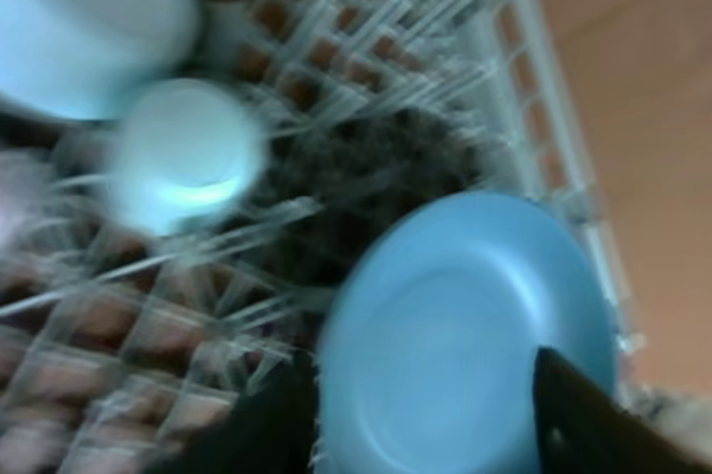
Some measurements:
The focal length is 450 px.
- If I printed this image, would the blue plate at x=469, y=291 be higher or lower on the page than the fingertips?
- Higher
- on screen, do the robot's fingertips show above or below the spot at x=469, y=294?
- Below
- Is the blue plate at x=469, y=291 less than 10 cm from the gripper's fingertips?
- No
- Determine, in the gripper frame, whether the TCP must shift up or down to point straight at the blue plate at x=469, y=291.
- Down
